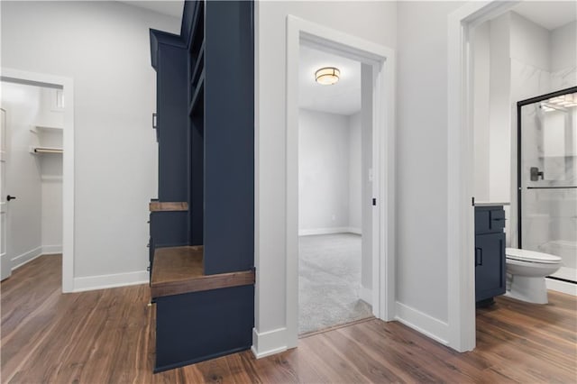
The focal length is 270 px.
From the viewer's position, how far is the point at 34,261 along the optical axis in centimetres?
376

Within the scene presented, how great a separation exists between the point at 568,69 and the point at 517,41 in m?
0.72

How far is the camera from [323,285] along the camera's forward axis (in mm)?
2920

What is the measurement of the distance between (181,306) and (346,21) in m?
2.16

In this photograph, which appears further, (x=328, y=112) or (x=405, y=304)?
(x=328, y=112)

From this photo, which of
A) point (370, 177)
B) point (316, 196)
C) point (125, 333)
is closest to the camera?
point (125, 333)

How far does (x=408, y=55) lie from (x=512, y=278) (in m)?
2.28

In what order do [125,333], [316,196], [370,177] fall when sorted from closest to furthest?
1. [125,333]
2. [370,177]
3. [316,196]

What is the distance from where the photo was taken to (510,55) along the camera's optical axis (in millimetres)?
2920

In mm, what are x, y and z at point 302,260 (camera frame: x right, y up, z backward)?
(208, -1013, -4047)

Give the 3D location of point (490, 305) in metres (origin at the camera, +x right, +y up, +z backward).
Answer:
(1.76, -0.98, -2.37)

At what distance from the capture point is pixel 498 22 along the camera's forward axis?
9.57ft

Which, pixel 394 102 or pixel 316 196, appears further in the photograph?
pixel 316 196

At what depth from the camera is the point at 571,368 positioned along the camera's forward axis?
4.88 ft

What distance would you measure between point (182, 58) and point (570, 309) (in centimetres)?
408

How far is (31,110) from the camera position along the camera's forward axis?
154 inches

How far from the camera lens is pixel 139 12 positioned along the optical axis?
119 inches

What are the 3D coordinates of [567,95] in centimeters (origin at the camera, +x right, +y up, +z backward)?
(299, 104, -291)

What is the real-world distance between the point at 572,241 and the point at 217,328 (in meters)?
3.74

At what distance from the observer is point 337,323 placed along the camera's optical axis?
6.71 ft

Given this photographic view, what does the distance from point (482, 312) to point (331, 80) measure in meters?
3.56

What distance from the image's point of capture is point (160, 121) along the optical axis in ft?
8.32

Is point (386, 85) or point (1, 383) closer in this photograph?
point (1, 383)
